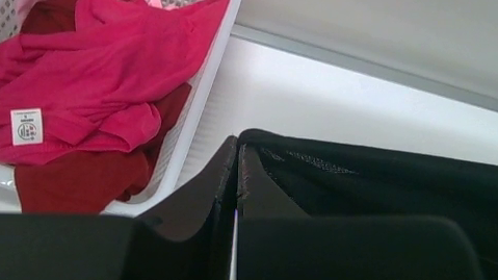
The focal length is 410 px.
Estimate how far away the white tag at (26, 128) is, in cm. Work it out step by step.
Physical size ≈ 3.2 cm
Opposite edges: (25, 110), (27, 144)
Size in the image = √((27 - 25)² + (144 - 110)²) = 34 px
Depth = focal length × physical size / size in the image = 410 × 3.2 / 34 = 38.6 cm
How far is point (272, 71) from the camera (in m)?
0.62
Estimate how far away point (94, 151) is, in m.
0.38
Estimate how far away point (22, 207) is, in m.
0.34
